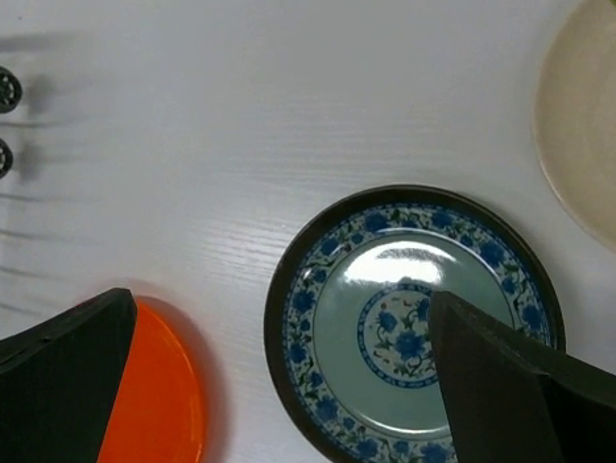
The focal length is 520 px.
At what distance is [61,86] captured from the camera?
39.6cm

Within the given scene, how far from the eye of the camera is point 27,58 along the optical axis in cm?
41.6

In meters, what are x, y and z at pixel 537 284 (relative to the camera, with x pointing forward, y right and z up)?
(0.237, 0.105, -0.024)

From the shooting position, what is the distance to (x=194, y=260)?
0.332 metres

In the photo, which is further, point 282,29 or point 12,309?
point 12,309

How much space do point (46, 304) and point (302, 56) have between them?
26.4 cm

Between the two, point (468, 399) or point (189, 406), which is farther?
point (189, 406)

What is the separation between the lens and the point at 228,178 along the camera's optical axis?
1.065 ft

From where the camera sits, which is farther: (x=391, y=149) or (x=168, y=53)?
(x=168, y=53)

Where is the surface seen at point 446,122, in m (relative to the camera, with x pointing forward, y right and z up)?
(0.271, 0.072, 0.057)

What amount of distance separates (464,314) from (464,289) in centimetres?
14.5

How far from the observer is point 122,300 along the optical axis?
14.1cm

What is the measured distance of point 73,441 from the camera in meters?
0.110

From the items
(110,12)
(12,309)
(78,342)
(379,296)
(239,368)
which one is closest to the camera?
(78,342)

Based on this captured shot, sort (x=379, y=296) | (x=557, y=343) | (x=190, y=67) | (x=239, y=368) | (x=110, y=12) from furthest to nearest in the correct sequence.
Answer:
(x=110, y=12)
(x=190, y=67)
(x=239, y=368)
(x=379, y=296)
(x=557, y=343)

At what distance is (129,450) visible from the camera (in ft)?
1.106

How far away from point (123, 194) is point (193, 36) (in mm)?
118

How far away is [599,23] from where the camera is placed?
240 millimetres

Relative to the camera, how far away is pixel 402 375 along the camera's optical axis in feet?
0.880

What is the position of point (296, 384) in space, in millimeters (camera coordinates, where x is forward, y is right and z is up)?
(284, -7, -84)

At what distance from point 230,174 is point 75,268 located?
5.77 inches

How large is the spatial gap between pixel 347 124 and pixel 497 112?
0.263 ft

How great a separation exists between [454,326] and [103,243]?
302mm
